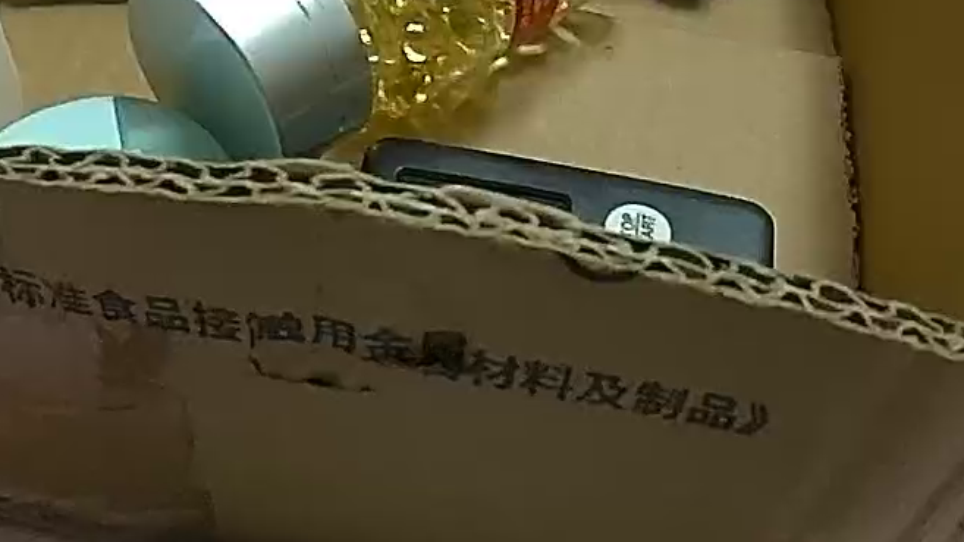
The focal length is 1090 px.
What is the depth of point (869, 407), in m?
0.097
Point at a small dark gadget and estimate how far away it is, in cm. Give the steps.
Position in the image: (650, 204)
Endpoints: (367, 151), (772, 235)
Size in the image = √((772 - 367)² + (235 - 151)²) = 414 px
Actual size ≈ 6.7 cm
Depth = focal length × actual size / size in the image = 1090 × 6.7 / 414 = 17.6 cm
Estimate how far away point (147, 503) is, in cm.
14.5
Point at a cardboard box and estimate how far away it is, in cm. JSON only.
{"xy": [316, 363], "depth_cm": 11.1}
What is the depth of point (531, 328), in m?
0.099
